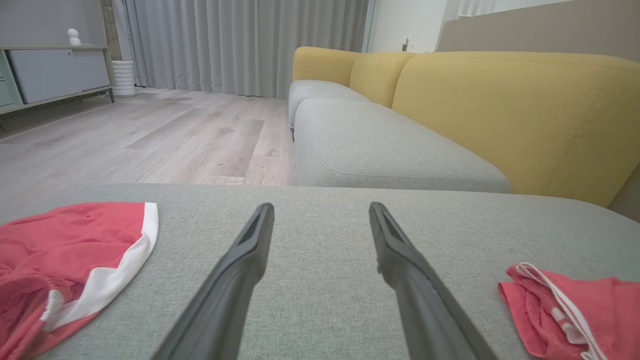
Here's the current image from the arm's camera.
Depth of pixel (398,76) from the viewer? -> About 5.1 ft.
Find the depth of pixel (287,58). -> 10.8 ft.
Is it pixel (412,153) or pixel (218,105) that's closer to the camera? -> Pixel (412,153) is closer to the camera.
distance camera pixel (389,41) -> About 8.0 ft from the camera.
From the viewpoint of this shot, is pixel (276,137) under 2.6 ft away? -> No.
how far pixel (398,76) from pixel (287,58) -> Roughly 7.4 ft.
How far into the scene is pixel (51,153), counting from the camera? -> Maybe 4.0 ft.
